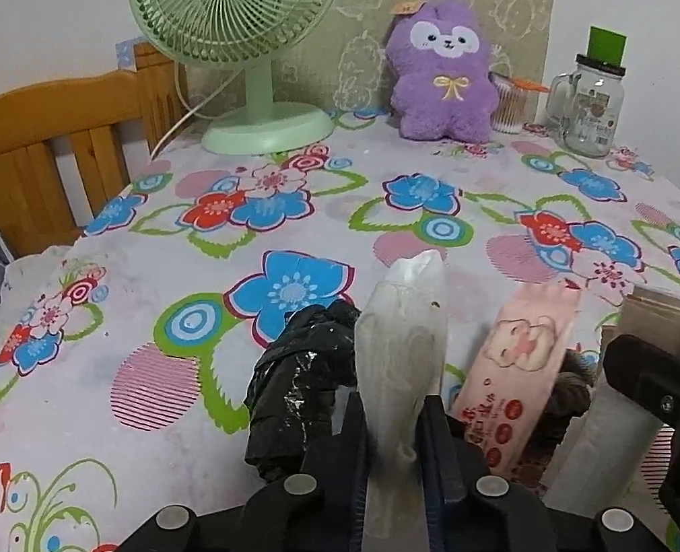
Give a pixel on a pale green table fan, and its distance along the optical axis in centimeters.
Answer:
(238, 2), 32.4 centimeters

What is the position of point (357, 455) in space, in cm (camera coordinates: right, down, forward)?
(0.3, 4.2, 9.0)

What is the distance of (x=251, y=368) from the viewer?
0.720 feet

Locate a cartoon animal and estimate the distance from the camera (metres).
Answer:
[521, 360], 0.162 metres

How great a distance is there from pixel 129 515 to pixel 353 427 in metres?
0.13

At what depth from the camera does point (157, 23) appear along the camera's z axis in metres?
0.34

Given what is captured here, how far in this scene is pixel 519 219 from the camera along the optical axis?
0.34m

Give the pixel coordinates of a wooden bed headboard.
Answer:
(23,150)

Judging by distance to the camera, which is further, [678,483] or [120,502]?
[120,502]

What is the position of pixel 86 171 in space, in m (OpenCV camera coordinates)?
(-0.461, -0.191, 0.630)

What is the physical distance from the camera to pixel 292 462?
0.16 meters

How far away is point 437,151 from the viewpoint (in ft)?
1.53

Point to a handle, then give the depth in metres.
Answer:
[553, 101], 0.498 metres

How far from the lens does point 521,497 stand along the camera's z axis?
0.222 ft

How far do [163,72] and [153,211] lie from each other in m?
0.30

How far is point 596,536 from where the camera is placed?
55 mm

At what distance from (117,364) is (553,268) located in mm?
307

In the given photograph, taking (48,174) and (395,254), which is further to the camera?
(48,174)

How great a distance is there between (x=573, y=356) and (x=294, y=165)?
0.35 m

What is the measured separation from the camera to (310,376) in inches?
6.84

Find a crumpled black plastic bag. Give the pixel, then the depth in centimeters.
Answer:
[299, 387], 17.1 centimeters

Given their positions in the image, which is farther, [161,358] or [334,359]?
[161,358]
